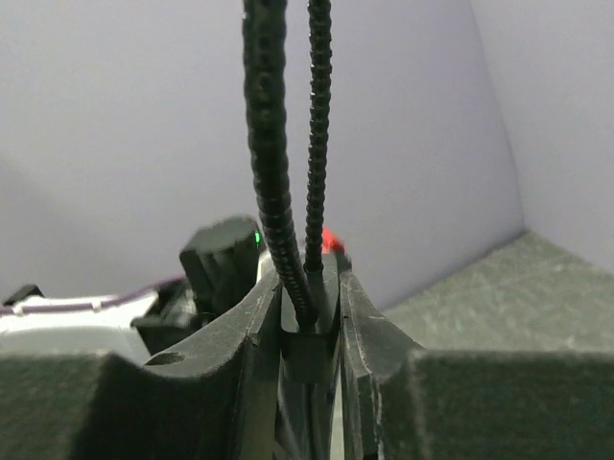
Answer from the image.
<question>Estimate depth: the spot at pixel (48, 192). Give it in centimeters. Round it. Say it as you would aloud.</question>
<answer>seventy-three centimetres</answer>
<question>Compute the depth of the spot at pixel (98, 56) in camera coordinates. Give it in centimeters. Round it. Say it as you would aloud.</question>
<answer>sixty-seven centimetres</answer>
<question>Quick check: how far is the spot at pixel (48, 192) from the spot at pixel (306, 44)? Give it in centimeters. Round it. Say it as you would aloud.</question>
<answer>fifty-one centimetres</answer>
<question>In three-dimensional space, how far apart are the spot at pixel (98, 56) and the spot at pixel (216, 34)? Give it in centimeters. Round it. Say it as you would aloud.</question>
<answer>nineteen centimetres</answer>
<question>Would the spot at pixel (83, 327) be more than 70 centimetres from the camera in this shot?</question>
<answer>no</answer>
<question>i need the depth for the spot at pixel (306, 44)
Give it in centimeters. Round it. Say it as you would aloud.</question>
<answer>sixty-nine centimetres</answer>
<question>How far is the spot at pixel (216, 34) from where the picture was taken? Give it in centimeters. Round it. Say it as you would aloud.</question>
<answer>sixty-eight centimetres</answer>
